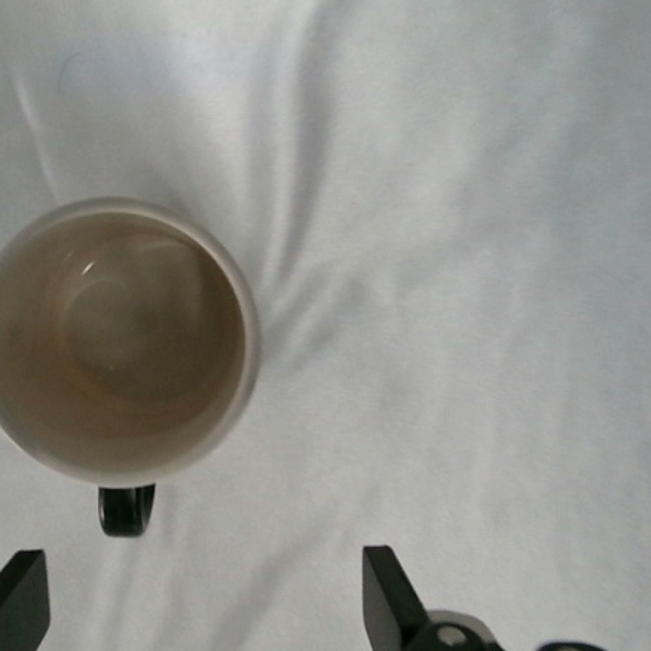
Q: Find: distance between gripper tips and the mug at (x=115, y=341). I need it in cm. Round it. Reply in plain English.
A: Roughly 13 cm.
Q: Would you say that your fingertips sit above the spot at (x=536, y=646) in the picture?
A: Yes.
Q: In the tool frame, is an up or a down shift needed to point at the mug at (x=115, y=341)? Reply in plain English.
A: It's up.
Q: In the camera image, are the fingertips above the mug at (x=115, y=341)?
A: No.
